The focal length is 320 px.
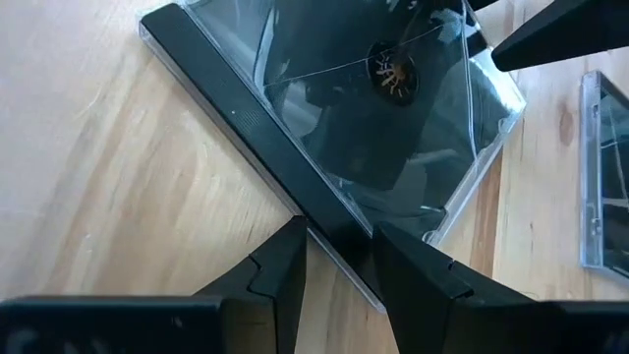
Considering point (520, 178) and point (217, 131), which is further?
point (520, 178)

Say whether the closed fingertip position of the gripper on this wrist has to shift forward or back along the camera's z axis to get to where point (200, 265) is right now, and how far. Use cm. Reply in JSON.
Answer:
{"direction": "back", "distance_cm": 2.2}

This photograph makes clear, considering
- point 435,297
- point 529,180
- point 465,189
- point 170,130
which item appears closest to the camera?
point 435,297

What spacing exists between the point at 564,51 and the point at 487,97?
0.040 m

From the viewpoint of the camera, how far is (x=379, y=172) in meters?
0.119

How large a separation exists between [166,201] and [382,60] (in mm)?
96

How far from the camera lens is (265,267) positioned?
0.228 ft

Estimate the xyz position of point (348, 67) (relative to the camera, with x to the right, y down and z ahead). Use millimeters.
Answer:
(12, -42, 119)

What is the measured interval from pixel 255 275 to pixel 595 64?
293 mm

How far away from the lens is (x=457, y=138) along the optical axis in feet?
0.463

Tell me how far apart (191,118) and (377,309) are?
0.089 meters

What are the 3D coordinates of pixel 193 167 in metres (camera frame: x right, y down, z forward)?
(-0.035, -0.004, 0.089)

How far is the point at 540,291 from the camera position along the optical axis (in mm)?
165

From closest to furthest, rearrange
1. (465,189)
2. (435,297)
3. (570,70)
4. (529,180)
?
(435,297)
(465,189)
(529,180)
(570,70)

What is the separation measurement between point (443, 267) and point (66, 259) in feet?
0.284

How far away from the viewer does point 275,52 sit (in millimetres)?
105

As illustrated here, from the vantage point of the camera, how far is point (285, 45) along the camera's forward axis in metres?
0.108

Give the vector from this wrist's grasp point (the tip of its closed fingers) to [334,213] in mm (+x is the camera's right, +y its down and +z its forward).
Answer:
(-4, -8, -3)

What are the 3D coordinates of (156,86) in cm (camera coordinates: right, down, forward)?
(-4.4, -2.6, 8.8)

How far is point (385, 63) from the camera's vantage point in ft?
0.420

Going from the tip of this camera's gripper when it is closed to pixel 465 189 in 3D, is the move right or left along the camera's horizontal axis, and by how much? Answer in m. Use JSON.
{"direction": "right", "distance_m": 0.056}

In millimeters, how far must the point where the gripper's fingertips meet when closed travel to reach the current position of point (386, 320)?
36

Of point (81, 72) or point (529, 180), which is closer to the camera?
point (81, 72)

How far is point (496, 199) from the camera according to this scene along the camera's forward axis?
0.156 meters

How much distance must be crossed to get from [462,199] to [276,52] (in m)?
0.099

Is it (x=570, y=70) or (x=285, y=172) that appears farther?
(x=570, y=70)

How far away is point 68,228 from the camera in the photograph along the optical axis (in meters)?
0.074
